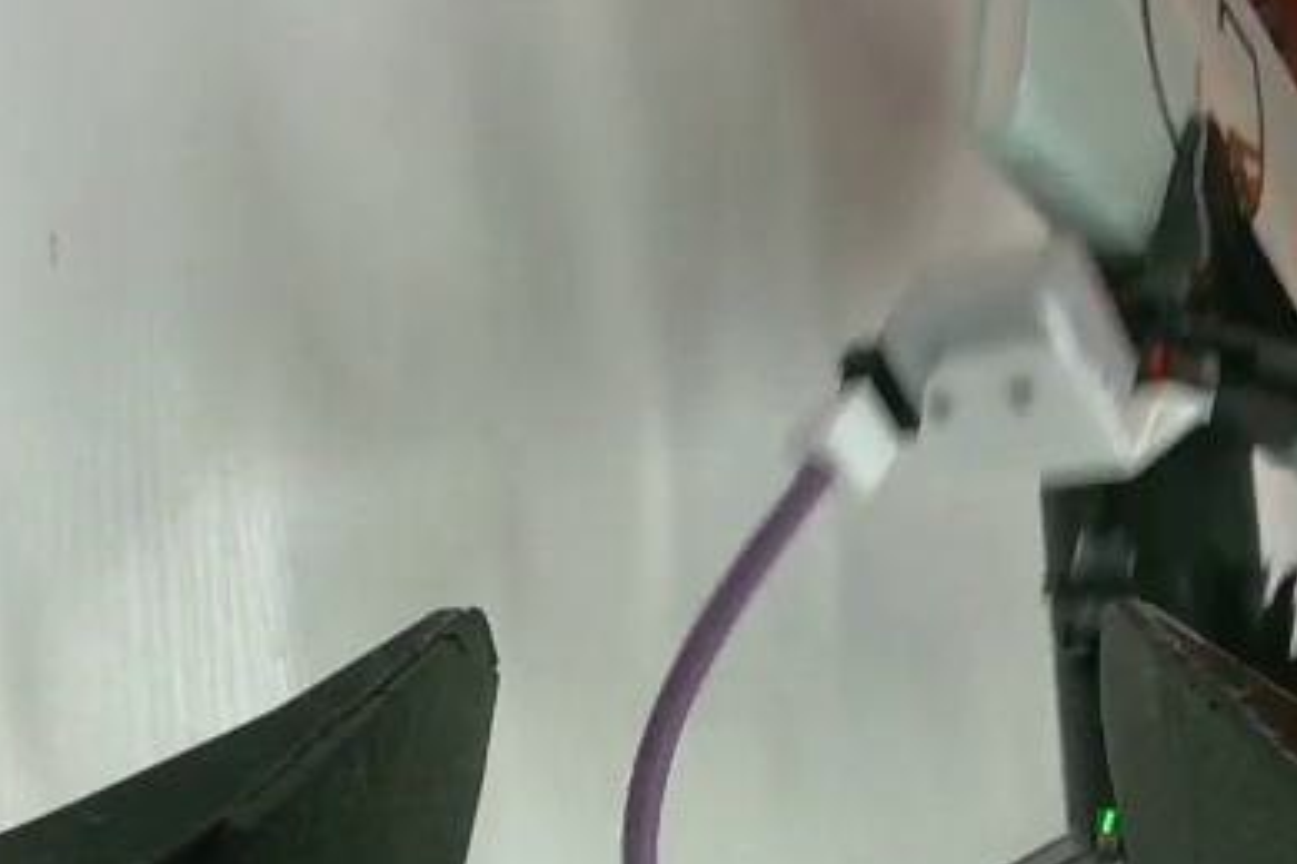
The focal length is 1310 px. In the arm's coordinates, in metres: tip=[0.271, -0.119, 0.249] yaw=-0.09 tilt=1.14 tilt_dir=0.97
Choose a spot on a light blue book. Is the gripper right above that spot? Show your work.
Light blue book: at (1118, 28)
Going straight down, the gripper lands at: (89, 587)
Error right in the image ≈ 0.201 m
Error up in the image ≈ 0.147 m
Image right, in the arm's axes = (cos(yaw), sin(yaw)) = (cos(-0.09), sin(-0.09)) = (0.996, -0.090)
Image up, in the arm's axes = (-sin(yaw), cos(yaw)) = (0.090, 0.996)
Move = error right × image right + error up × image up = 0.201 × (0.996, -0.090) + 0.147 × (0.090, 0.996) = (0.213, 0.128) m
New position = tip + move = (0.271, -0.119) + (0.213, 0.128) = (0.484, 0.009) m
Distance to move = √(0.213² + 0.128²) = 0.249 m
Lined up (within 0.02 m)? 0.249 ≥ 0.02, so no
